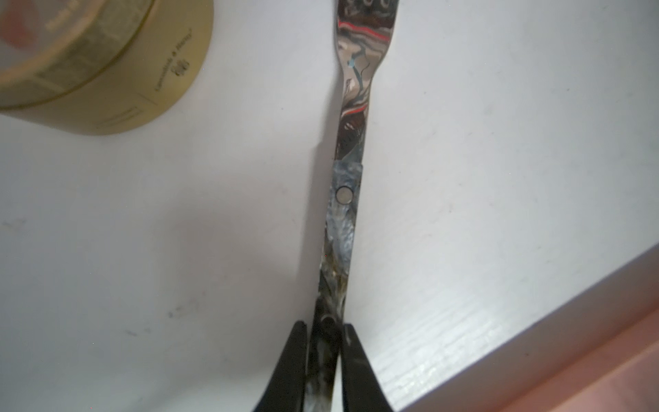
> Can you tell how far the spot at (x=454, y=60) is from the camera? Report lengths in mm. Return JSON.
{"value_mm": 96}
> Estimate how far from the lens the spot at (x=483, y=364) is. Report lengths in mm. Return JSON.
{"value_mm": 96}
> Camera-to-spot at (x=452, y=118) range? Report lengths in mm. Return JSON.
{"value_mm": 96}
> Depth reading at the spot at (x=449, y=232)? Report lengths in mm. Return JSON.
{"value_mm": 96}
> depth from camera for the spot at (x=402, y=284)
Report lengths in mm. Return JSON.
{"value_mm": 97}
